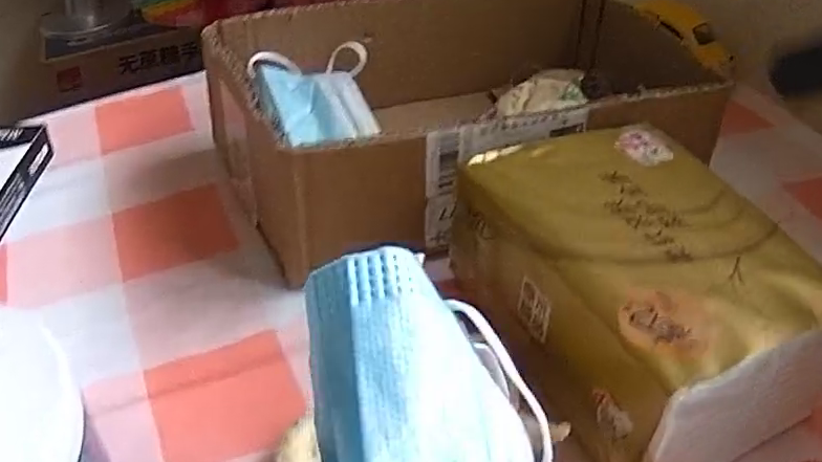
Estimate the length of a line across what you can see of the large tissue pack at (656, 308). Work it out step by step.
Physical size: about 14.7 cm
Opposite edges: (504, 150), (776, 433)
Size in the image = sqrt((776 - 504)^2 + (433 - 150)^2) = 393 px
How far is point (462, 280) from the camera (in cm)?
31.8
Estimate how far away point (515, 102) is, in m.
0.38
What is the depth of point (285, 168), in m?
0.28
